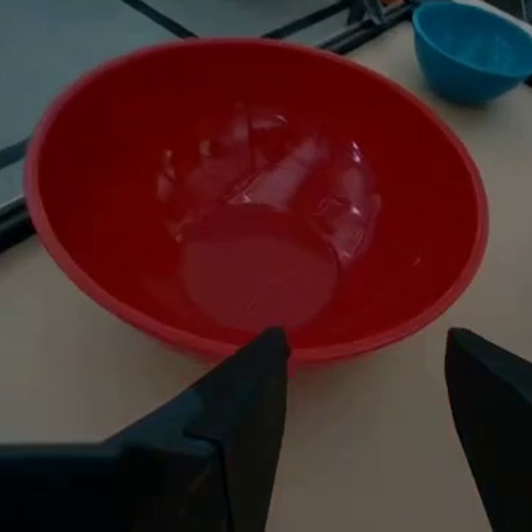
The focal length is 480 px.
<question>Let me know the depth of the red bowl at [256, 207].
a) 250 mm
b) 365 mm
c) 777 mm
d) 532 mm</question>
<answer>b</answer>
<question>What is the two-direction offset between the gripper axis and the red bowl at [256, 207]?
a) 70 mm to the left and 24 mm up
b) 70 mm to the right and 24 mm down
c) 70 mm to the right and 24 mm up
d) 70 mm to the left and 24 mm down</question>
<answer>d</answer>
